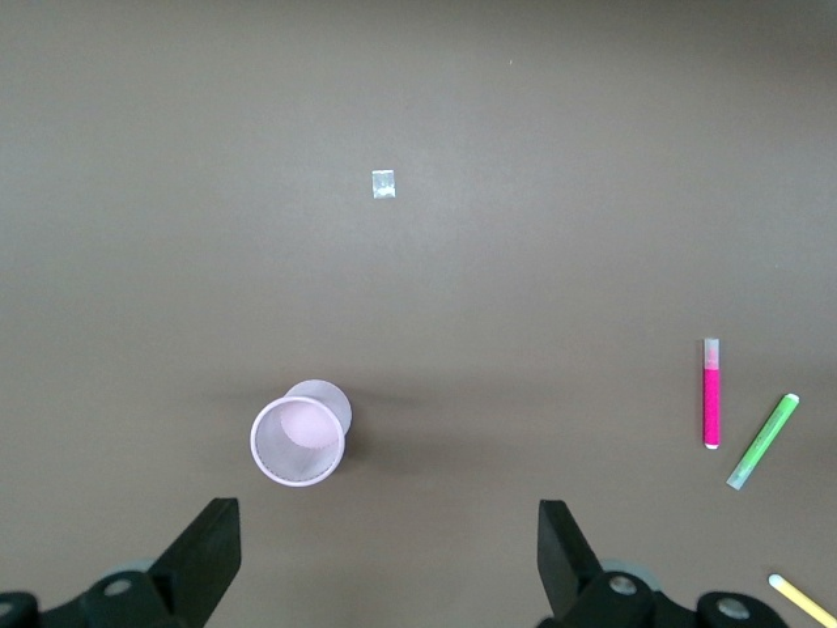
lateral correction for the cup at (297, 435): Left
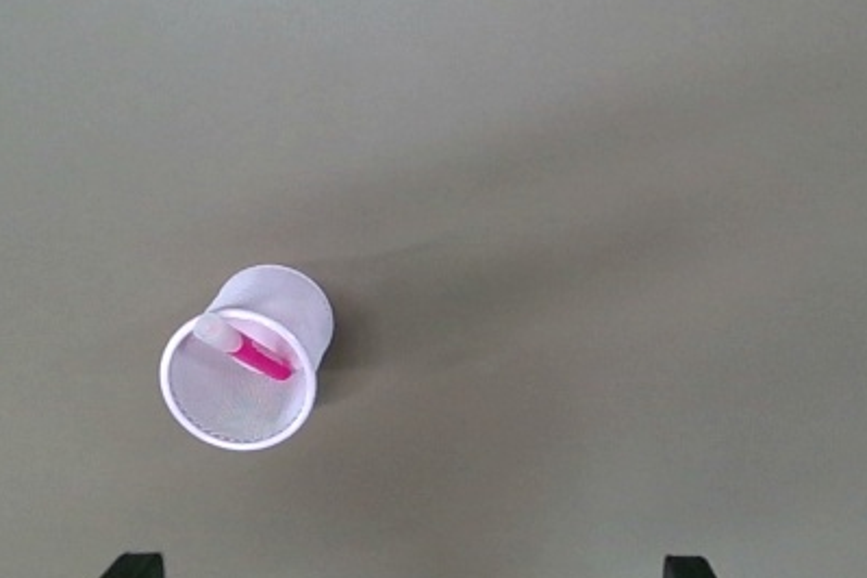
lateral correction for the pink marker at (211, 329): Left
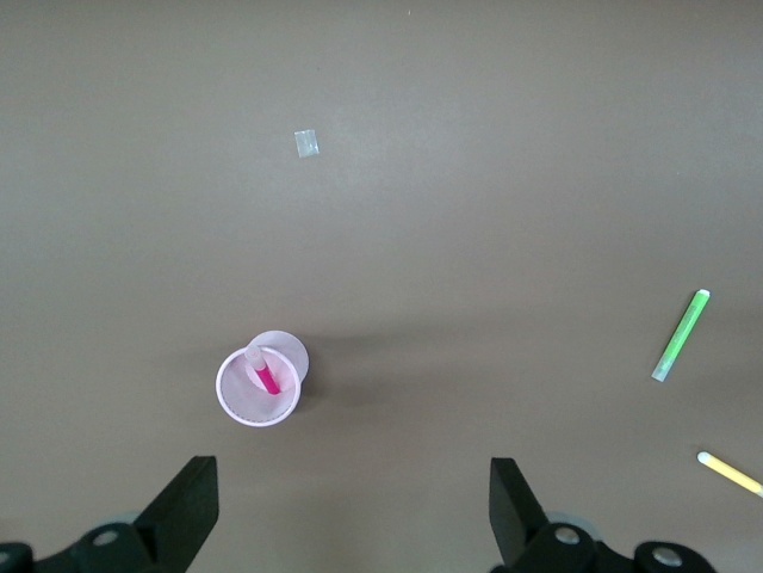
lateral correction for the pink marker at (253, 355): Left
